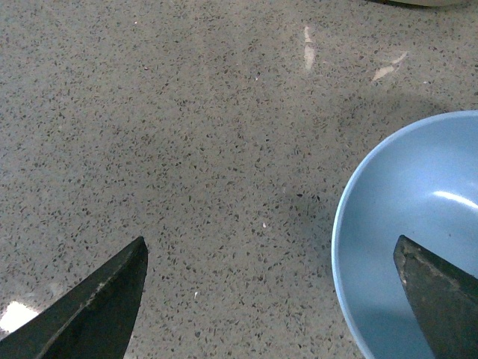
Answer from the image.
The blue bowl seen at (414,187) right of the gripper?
Yep.
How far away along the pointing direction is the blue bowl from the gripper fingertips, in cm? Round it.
7 cm.
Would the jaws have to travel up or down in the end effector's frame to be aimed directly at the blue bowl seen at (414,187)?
Down.
